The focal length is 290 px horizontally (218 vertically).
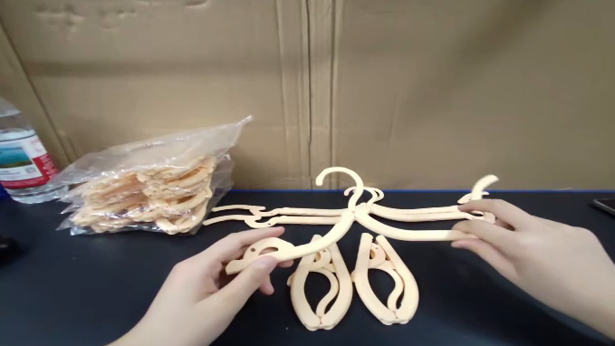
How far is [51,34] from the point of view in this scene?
38.8cm

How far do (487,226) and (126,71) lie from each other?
1.671 feet

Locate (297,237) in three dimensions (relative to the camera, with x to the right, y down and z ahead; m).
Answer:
(-0.013, 0.111, 0.369)

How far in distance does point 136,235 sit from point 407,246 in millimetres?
331

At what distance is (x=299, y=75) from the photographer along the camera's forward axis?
1.315 feet

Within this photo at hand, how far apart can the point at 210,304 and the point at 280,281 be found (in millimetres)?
97

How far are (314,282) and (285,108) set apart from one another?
309mm

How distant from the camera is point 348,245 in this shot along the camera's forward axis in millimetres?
323

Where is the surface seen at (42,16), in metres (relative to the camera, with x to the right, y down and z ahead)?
(-0.329, -0.258, 0.379)

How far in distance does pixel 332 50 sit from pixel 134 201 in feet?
1.176

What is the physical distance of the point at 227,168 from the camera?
1.479ft

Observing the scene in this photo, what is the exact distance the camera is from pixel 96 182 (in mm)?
330

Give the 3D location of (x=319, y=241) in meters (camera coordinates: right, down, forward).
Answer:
(0.011, 0.082, 0.255)

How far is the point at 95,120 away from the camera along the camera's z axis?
0.454 meters

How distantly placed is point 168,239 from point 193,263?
0.565ft

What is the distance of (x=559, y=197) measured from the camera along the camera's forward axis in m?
0.462

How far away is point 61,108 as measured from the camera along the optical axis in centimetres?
44.4

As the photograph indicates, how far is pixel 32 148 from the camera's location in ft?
1.335
